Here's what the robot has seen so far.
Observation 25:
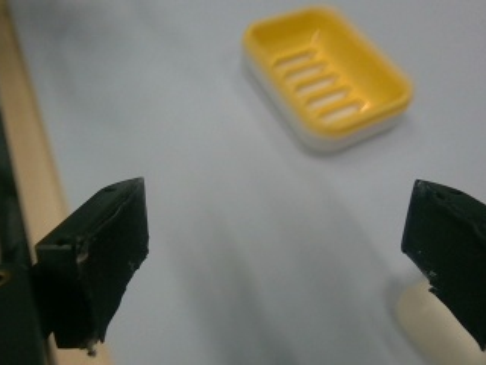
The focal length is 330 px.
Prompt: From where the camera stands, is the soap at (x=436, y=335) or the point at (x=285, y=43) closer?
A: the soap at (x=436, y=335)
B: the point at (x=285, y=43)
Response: A

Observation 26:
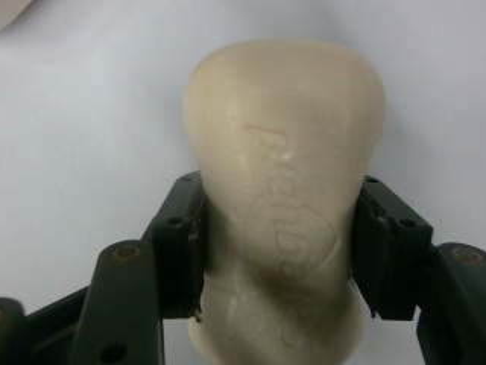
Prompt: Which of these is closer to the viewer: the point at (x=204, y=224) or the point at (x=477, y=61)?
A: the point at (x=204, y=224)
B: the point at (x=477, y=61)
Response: A

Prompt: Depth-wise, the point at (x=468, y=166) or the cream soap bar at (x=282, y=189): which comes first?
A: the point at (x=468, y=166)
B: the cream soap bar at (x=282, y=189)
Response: B

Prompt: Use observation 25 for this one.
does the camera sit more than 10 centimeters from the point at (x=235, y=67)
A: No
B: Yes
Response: B

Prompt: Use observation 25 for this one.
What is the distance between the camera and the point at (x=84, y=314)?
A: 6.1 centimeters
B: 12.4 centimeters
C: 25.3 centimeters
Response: A

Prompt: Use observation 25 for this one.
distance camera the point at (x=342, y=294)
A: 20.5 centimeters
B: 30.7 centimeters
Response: A

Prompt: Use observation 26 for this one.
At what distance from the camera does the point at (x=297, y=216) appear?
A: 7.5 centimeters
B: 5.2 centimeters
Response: A

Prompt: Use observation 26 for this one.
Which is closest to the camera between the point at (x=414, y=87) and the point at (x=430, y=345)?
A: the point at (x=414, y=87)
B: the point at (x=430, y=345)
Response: B

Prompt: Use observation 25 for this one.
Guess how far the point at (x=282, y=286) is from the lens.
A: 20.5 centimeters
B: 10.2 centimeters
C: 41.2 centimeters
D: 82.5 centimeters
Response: A

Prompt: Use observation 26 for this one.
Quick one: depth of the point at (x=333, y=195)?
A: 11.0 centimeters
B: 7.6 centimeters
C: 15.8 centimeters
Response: B

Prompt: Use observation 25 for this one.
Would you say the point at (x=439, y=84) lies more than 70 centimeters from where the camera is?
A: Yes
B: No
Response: B

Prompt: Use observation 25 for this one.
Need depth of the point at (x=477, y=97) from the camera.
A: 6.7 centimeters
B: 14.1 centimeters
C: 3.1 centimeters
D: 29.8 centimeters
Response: D

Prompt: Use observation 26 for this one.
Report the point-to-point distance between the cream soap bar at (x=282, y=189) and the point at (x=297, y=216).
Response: 0.7 centimeters

